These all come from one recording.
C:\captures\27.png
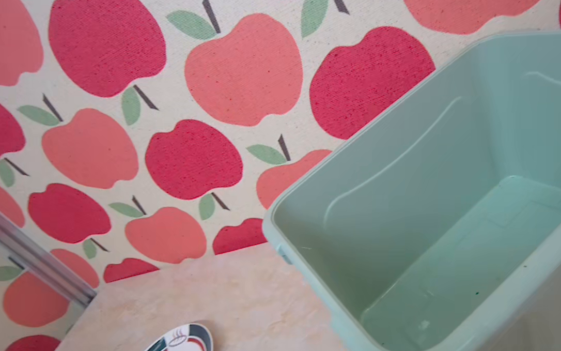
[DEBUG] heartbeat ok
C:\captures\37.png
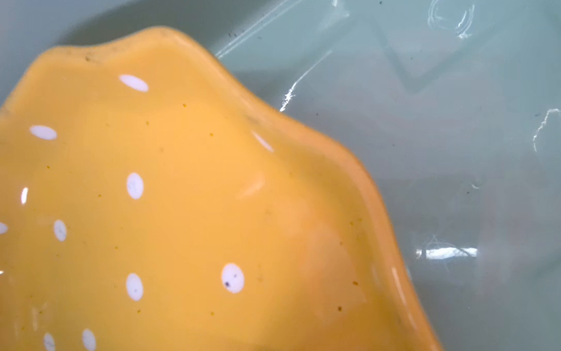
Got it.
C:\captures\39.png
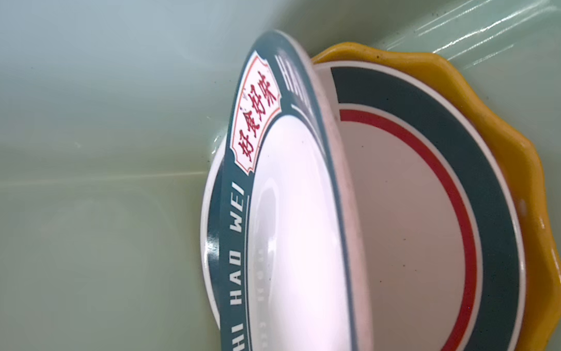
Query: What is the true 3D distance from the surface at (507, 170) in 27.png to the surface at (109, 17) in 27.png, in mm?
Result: 604
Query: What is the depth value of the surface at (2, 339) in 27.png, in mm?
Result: 818
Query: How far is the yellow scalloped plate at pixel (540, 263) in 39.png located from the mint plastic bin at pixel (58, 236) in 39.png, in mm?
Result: 214
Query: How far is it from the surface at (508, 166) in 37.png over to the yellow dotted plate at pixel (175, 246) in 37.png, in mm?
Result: 122
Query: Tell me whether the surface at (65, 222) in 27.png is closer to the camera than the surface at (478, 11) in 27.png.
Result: no
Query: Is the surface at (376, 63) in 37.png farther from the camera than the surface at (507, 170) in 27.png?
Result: no
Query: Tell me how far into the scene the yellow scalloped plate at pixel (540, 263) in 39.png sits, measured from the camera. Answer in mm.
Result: 116
